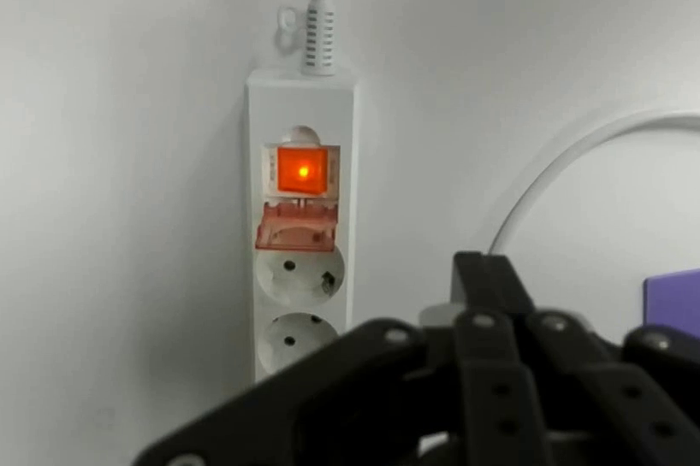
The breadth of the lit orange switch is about 2.3 centimetres.
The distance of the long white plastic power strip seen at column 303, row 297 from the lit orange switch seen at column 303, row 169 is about 6.5 centimetres.
